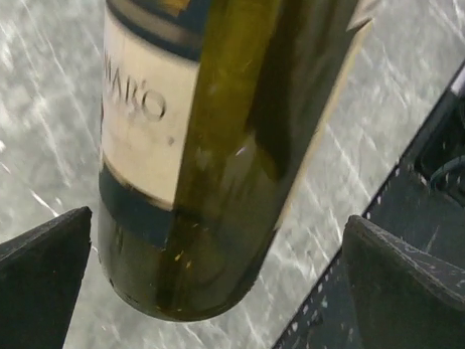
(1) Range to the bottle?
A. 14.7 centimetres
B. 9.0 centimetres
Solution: B
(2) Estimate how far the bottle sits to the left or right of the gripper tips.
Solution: right 0.8 centimetres
